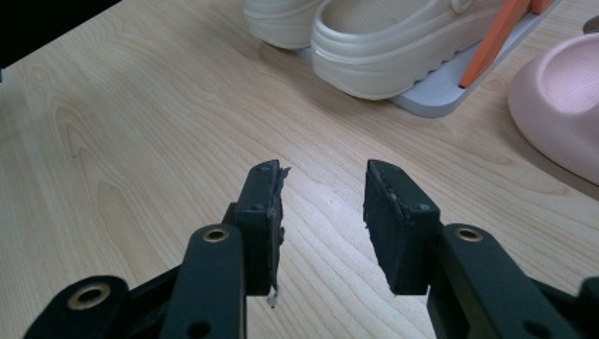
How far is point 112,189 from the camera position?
0.857ft

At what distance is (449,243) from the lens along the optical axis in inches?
2.63

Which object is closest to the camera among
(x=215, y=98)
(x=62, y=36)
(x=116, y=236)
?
(x=116, y=236)

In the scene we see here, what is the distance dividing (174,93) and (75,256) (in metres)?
0.172

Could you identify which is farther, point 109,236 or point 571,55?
point 109,236

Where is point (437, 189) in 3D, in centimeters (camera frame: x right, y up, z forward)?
(9.1, -1.4, 20.2)

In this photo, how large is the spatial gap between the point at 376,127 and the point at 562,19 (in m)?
0.195

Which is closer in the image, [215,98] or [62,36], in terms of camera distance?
[215,98]

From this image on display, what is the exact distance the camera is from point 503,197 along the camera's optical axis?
0.626 feet

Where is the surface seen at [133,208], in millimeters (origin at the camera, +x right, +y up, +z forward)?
(-133, -32, 246)

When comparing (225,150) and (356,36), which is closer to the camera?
(356,36)

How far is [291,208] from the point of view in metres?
0.217

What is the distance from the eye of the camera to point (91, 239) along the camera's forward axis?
0.778 ft

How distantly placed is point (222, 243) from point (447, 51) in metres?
0.234

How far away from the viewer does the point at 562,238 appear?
17.2cm

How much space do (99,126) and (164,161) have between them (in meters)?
0.105

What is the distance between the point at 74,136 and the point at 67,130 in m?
0.017

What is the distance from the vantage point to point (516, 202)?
0.615 feet

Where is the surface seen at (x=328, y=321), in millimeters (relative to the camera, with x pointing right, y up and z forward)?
(17, -86, 173)

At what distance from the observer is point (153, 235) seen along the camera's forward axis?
228 mm

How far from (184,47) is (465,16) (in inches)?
11.55

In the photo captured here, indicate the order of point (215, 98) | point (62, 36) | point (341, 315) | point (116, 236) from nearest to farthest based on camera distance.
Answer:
point (341, 315) → point (116, 236) → point (215, 98) → point (62, 36)

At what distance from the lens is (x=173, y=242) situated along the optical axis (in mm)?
221
